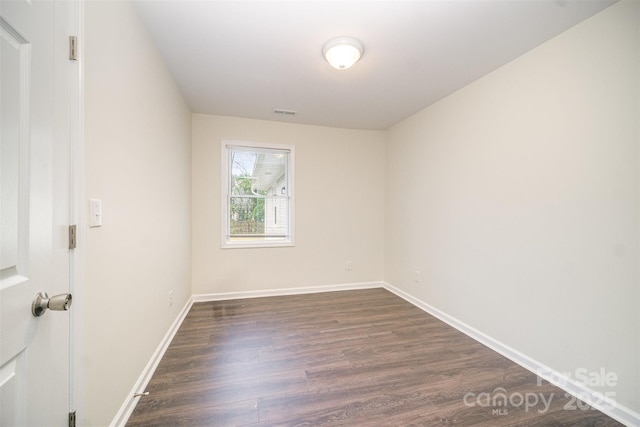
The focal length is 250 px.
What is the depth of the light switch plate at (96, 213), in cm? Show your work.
Opposite edges: (95, 198), (95, 227)
Real size ≈ 13.5 cm
Size in pixels = 227 − 198 = 29 px
Depth = focal length × real size ÷ size in pixels = 250 × 13.5 ÷ 29 = 116.4 cm
